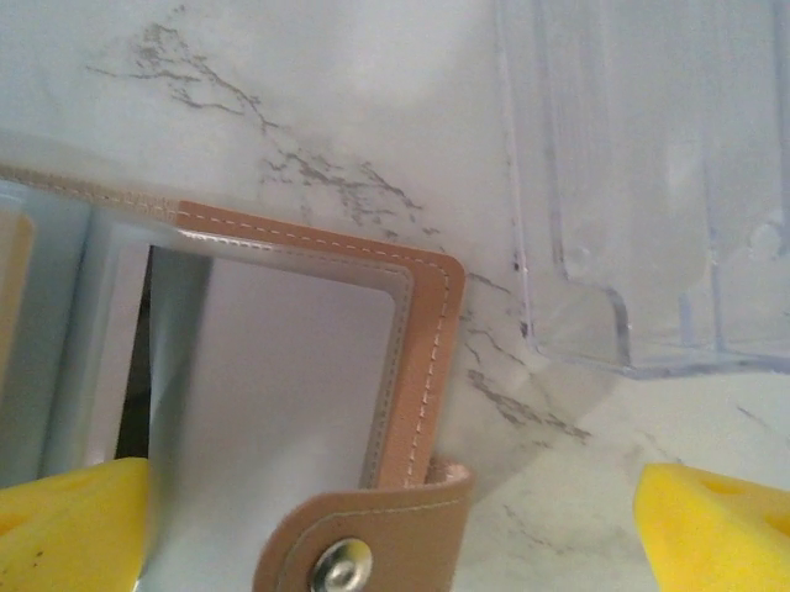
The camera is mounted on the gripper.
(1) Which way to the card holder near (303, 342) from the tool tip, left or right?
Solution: Left.
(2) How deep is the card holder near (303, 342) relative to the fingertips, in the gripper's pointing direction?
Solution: 0.011 meters in the pointing direction.
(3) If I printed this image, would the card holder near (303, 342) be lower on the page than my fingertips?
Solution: No.
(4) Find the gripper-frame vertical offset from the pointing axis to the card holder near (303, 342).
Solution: It's 0.026 meters up in the gripper's frame.
